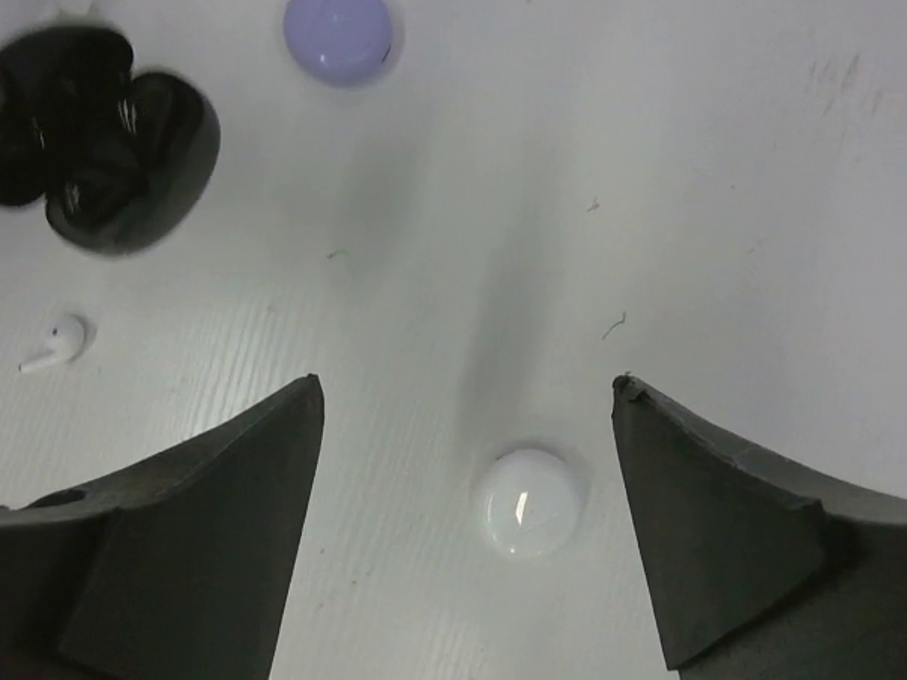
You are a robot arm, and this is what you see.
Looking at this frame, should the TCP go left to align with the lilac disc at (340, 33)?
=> Yep.
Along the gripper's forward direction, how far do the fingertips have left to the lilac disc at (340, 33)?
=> 18.3cm.
